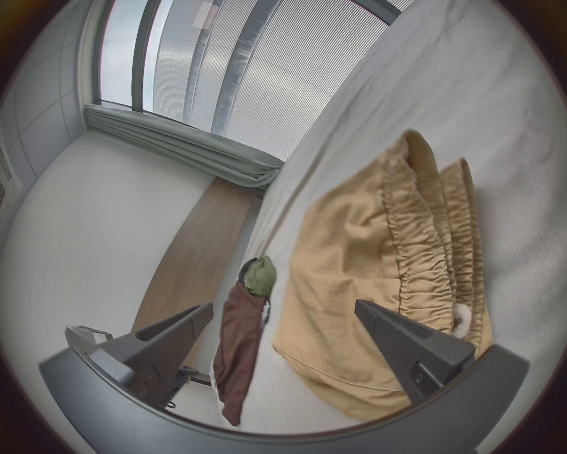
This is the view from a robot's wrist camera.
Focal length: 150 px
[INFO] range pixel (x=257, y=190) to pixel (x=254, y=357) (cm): 125.4
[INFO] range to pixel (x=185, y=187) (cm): 111.7
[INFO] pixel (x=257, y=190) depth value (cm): 135.0
